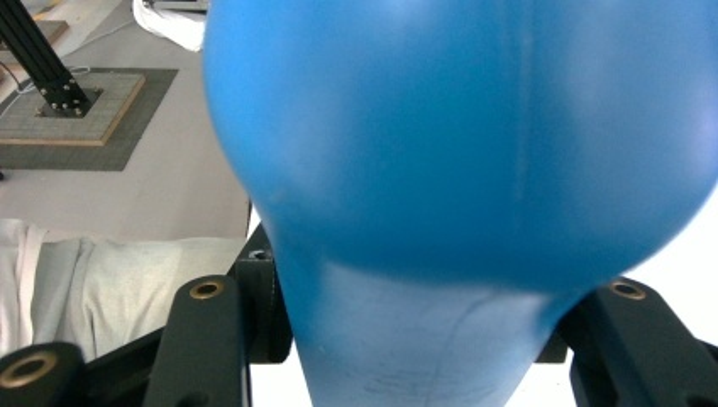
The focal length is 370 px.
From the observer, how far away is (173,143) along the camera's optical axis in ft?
4.041

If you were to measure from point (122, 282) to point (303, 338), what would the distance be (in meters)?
0.394

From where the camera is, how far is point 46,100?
4.264 feet

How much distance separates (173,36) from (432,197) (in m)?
1.899

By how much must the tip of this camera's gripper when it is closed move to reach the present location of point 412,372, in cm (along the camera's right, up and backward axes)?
(0.1, -2.4, 4.6)

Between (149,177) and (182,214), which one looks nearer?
(182,214)

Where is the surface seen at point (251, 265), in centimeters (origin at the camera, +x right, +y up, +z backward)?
(-2.4, -1.4, -8.4)

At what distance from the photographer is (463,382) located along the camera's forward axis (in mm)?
70

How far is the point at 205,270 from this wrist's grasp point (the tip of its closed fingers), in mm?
359

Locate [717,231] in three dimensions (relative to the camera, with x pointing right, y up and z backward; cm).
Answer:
(29.6, -2.4, -30.2)

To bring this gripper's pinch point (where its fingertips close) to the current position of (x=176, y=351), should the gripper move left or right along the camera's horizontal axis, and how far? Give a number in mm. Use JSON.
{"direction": "left", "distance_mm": 37}

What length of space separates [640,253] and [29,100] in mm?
1789

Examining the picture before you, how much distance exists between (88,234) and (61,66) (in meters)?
0.608

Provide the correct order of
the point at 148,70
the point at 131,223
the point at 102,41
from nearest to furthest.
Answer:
the point at 131,223
the point at 148,70
the point at 102,41

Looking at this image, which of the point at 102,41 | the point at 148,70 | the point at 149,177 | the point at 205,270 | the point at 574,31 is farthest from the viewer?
the point at 102,41

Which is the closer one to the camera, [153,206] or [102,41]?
[153,206]

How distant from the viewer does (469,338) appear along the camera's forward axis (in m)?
0.058

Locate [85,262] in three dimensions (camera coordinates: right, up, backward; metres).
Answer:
(-0.294, -0.064, -0.393)

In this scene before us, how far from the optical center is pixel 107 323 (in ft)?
1.200

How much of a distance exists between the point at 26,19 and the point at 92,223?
625 millimetres

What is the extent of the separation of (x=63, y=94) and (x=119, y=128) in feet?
0.643

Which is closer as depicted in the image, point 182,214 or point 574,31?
point 574,31

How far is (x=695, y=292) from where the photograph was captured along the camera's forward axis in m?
0.267

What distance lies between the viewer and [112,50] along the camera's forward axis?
157.2 cm

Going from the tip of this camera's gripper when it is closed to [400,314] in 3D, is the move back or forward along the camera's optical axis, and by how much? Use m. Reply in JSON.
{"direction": "back", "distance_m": 0.059}

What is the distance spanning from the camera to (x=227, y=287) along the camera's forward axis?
0.076 m

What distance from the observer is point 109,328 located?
36.5 cm
